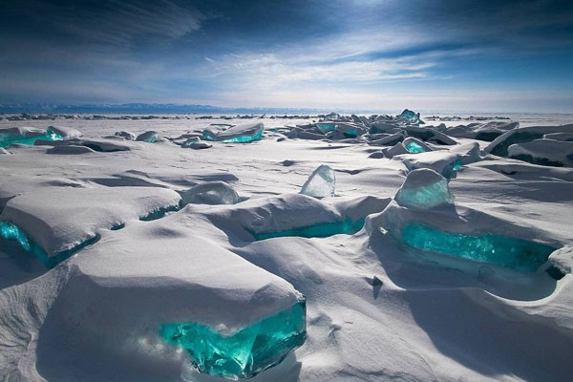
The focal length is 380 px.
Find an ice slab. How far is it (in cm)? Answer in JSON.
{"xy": [172, 305], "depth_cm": 133.6}
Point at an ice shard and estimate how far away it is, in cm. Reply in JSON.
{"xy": [478, 246], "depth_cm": 200.1}
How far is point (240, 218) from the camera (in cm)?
218.2
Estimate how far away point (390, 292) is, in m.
1.703
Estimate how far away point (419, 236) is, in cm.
208.8
